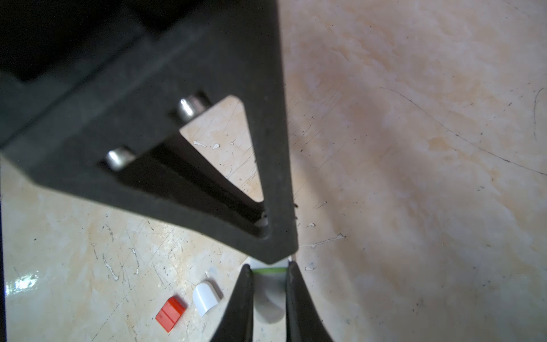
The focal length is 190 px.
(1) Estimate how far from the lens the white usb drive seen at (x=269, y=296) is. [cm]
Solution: About 9.1 cm.
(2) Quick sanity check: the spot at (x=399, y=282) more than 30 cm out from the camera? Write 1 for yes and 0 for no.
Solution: 0
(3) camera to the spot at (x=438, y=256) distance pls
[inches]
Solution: The depth is 6.6 in.
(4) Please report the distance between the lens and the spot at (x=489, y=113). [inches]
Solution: 7.9 in, roughly.
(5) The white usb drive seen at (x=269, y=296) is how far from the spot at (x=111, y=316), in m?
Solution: roughly 0.165 m
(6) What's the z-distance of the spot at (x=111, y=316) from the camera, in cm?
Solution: I'd say 16.4 cm.
